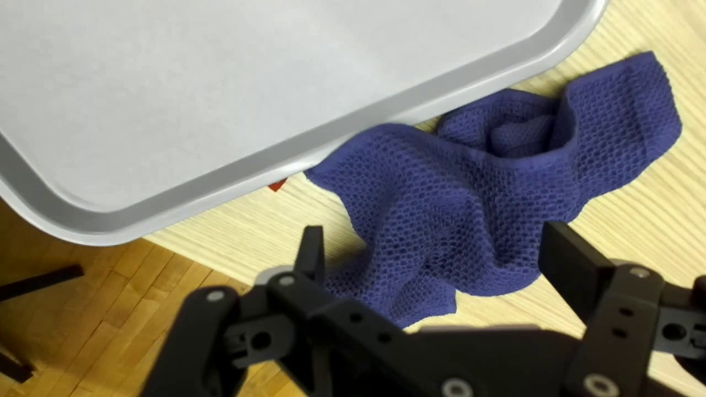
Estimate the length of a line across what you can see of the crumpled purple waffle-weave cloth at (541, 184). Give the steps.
Actual size: about 21.2 cm
Opposite edges: (359, 236), (670, 148)
Size in the image = sqrt((670 - 359)^2 + (236 - 148)^2) = 323 px
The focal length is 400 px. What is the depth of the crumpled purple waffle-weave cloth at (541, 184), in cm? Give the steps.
Depth = focal length * actual size / size in the image = 400 * 21.2 / 323 = 26.3 cm
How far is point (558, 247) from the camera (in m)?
0.141
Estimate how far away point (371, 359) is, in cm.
8.0
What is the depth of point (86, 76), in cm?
25.4
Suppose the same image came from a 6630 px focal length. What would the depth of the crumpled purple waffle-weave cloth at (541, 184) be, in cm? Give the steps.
Depth = focal length * actual size / size in the image = 6630 * 21.2 / 323 = 435.2 cm
